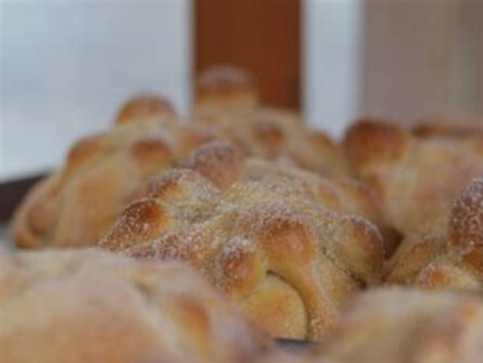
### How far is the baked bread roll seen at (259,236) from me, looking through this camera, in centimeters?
73.0

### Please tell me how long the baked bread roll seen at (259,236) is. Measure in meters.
0.110

